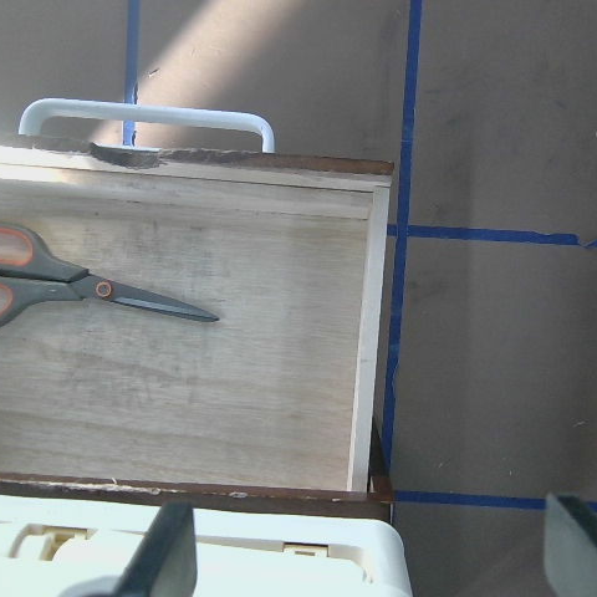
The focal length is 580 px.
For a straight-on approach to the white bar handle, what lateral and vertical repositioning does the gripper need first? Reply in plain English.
The planar move that aligns the end effector with the white bar handle is 19.2 centimeters left and 15.8 centimeters up.
